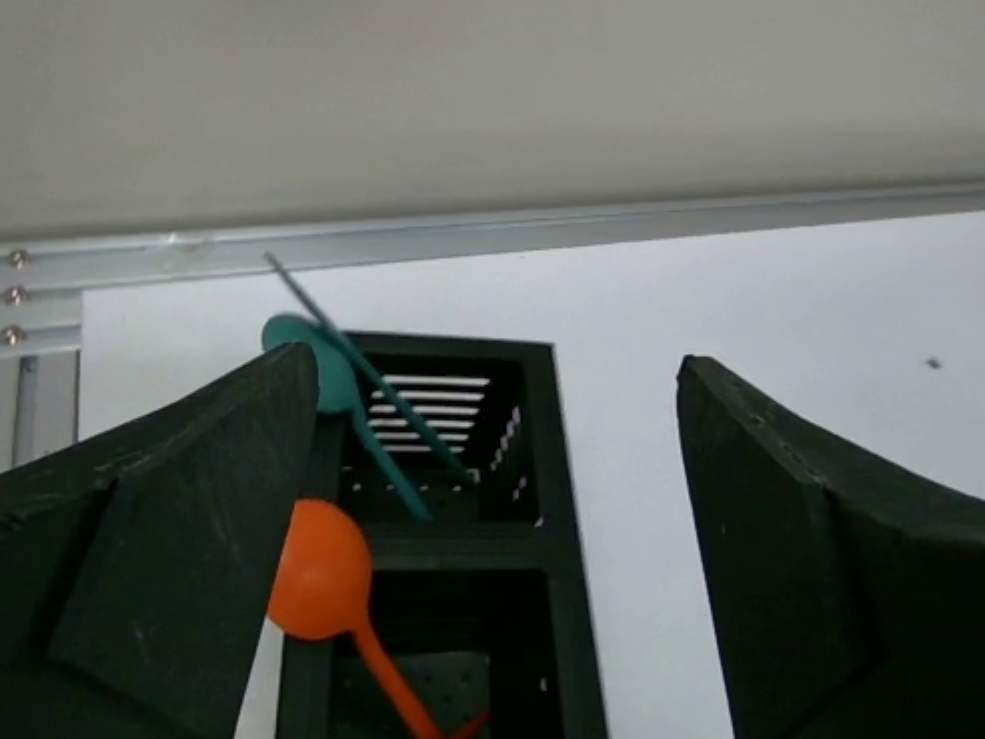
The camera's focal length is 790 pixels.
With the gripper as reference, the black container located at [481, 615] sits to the left.
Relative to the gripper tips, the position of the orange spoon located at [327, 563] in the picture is lower.
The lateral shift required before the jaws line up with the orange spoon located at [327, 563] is 57 millimetres left.
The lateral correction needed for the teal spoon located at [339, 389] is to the left.
